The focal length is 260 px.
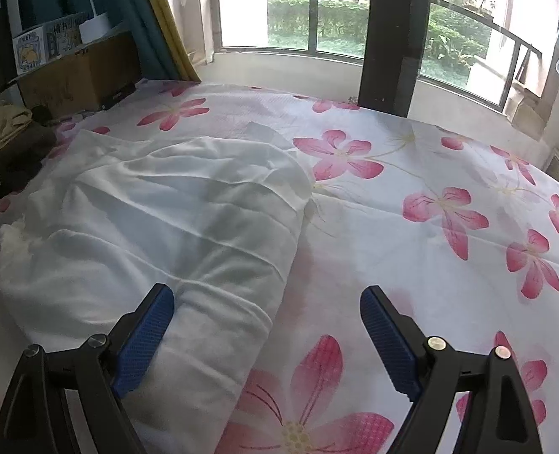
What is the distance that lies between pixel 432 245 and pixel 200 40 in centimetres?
200.3

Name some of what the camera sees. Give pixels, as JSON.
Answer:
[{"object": "white garment", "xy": [168, 227]}]

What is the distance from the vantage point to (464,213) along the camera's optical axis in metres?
0.208

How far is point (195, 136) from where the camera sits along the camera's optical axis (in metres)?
0.287

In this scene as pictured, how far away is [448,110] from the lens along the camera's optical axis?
1328 millimetres

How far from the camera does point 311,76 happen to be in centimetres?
157.5

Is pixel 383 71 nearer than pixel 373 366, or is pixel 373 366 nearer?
pixel 373 366

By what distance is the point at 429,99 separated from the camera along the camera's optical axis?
4.405 ft

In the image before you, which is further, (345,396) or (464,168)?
(464,168)

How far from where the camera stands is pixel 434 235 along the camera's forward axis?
19.1 centimetres

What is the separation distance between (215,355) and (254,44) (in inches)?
80.94

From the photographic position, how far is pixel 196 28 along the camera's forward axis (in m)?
1.392

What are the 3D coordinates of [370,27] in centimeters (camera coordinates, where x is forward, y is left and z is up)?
(30.5, -15.1, 31.5)

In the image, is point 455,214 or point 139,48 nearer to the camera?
point 455,214

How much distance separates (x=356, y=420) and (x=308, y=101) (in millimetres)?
391

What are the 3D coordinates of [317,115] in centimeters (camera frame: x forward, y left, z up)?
(33.1, -5.3, 15.2)

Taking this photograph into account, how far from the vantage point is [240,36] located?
5.090ft

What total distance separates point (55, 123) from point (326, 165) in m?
0.519
